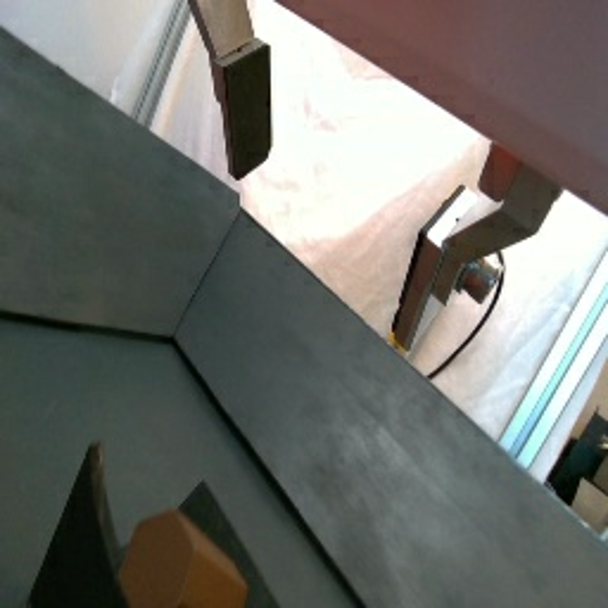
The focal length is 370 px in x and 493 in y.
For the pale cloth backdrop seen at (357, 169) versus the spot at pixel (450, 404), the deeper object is the pale cloth backdrop seen at (357, 169).
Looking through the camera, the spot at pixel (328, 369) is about 45.7 centimeters away.
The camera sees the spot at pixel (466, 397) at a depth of 51.3 centimeters.
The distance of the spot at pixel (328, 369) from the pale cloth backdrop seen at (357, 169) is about 27.3 centimeters.
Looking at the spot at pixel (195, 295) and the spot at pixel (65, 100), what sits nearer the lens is the spot at pixel (65, 100).
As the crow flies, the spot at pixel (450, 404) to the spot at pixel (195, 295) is 34.7 centimeters.
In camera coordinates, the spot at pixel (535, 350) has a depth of 48.1 centimeters.
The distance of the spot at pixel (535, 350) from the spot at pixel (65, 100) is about 60.2 centimeters.
